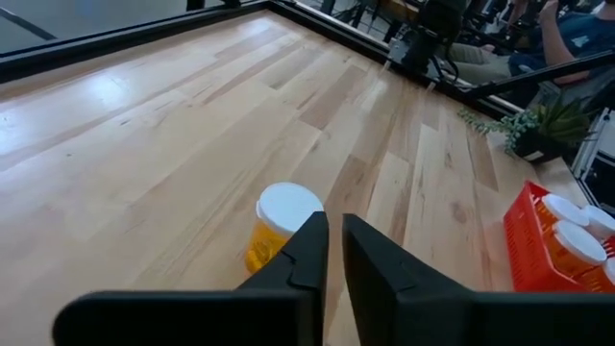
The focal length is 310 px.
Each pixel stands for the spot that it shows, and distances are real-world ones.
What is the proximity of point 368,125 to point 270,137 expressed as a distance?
0.568ft

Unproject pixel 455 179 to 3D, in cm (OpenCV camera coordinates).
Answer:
(20.4, 0.5, 43.6)

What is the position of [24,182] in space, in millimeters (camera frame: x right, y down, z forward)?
(-210, 5, 227)

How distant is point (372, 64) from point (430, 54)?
0.126m

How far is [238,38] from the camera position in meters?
0.548

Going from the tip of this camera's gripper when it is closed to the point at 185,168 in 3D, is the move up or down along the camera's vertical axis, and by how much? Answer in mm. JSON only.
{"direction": "up", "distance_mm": 26}

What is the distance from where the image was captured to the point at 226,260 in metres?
0.235

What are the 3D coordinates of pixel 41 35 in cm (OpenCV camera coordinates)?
(-170.5, -89.6, 196.2)

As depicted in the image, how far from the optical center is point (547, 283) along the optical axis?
0.276 m

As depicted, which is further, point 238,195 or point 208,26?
point 208,26

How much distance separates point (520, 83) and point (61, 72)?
780mm

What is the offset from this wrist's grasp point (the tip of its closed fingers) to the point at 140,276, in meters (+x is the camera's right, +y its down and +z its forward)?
(-0.123, 0.048, 0.097)

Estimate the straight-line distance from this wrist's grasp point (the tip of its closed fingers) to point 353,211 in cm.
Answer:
21.3

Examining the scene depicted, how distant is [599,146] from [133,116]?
2.673ft

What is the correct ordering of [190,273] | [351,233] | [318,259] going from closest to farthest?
[318,259] < [351,233] < [190,273]

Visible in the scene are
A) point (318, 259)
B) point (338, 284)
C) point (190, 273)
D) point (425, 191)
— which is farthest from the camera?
point (425, 191)

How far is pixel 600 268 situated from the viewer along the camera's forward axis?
0.281 meters

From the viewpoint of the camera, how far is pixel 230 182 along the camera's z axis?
294 mm

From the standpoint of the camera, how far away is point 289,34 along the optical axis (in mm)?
656

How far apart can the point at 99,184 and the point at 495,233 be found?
41.9 centimetres

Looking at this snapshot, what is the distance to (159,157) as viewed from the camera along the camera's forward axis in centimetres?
28.8

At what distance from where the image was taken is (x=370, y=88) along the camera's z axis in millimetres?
576

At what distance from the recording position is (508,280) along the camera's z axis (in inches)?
12.64

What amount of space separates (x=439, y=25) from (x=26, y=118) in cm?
67.3

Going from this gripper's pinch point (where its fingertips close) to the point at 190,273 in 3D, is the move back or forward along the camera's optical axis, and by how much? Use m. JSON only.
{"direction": "forward", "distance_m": 0.110}

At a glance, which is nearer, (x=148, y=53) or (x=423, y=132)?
(x=148, y=53)
